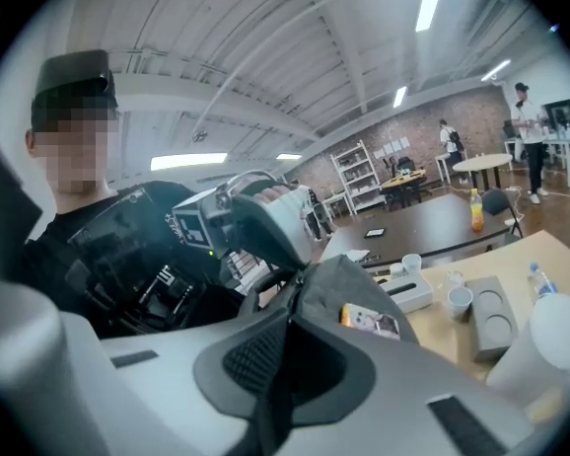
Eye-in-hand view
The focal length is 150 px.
- Work out how much farther the spot at (406, 223) lies from the camera than the spot at (279, 223) does.
- 77.0 centimeters more distance.
- what is distance of the spot at (369, 249) to the camera
- Its depth is about 85.2 centimeters.
- which one closer to camera, the spot at (264, 130) or the spot at (395, 230)?
- The spot at (395, 230), by the look of it.
- Checking: how far is the spot at (279, 223) from the spot at (406, 223)?
- About 118.4 centimeters, straight-line.
- Need depth of the spot at (416, 195) from the camera.
- The depth is 265.9 centimeters.
- Next, the distance between the spot at (416, 195) and the spot at (264, 130).
- approx 366.7 centimeters
- Can you tell if the spot at (211, 209) is more than 8.5 centimeters away from the camera? Reply YES or NO.
- YES.
